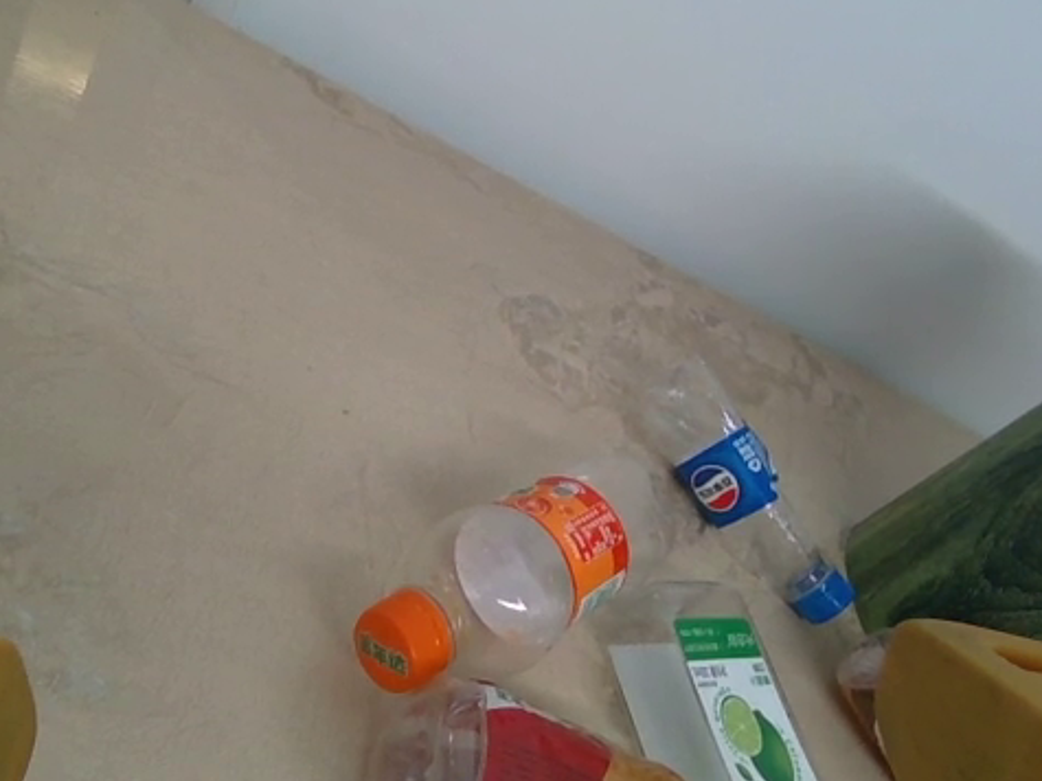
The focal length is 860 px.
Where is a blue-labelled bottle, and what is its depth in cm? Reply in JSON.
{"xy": [718, 459], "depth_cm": 46.1}
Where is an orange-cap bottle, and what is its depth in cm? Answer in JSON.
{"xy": [523, 562], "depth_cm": 31.2}
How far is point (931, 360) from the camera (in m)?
0.769
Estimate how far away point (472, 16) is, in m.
0.549
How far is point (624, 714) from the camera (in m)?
0.366
